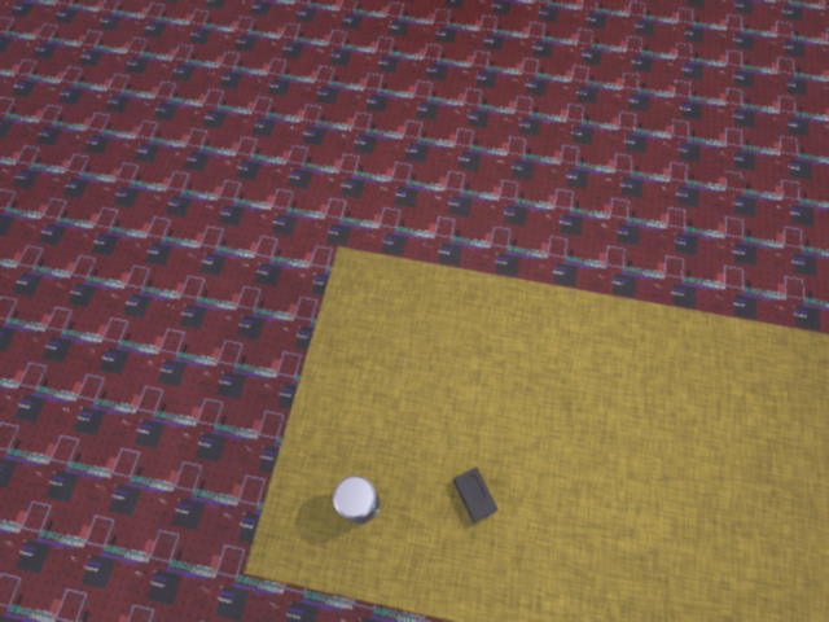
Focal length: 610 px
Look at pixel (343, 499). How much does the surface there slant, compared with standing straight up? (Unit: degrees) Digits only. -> 89
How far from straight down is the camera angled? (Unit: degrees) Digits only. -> 23
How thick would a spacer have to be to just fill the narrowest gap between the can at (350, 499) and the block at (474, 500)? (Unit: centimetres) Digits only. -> 13.1
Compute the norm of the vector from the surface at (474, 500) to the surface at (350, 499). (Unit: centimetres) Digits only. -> 21.6
